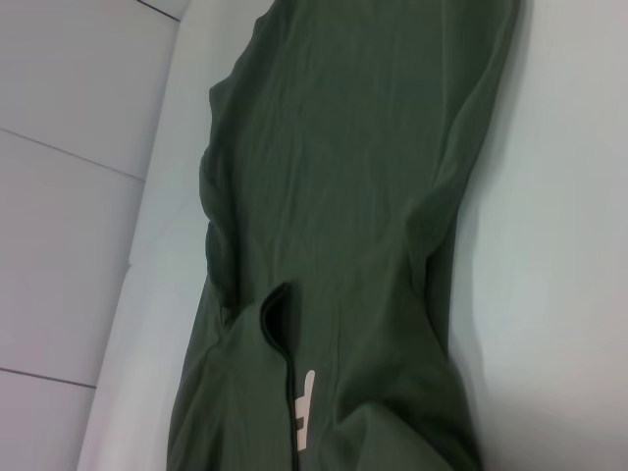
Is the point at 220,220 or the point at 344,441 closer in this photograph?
the point at 344,441

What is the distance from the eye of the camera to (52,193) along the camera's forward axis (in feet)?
3.32

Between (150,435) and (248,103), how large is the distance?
36.9 centimetres

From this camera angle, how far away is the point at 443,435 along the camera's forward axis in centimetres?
26.8

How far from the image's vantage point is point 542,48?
292 millimetres

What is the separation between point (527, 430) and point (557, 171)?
0.361 feet

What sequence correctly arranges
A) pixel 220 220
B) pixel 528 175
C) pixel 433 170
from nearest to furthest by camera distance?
1. pixel 528 175
2. pixel 433 170
3. pixel 220 220

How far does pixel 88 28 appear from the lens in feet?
3.77

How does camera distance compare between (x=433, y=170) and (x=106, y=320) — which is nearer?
(x=433, y=170)

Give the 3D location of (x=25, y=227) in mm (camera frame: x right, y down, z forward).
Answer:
(-475, -19, 968)

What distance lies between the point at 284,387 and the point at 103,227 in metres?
0.74

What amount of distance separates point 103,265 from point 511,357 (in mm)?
894

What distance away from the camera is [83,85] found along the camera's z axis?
1.11 metres

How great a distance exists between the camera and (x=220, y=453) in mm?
457

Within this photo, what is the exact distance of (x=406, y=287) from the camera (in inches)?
12.37

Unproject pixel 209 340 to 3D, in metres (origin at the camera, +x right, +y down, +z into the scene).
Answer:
(-0.098, 0.090, 0.529)

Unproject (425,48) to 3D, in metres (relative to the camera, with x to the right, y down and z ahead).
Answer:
(0.068, -0.123, 0.384)

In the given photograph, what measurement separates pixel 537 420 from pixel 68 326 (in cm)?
87.8

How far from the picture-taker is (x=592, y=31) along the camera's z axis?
0.27 meters

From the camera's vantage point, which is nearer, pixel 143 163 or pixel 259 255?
pixel 259 255

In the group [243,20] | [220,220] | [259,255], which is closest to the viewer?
[259,255]

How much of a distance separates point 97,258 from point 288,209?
639 millimetres

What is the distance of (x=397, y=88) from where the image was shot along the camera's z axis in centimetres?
39.9
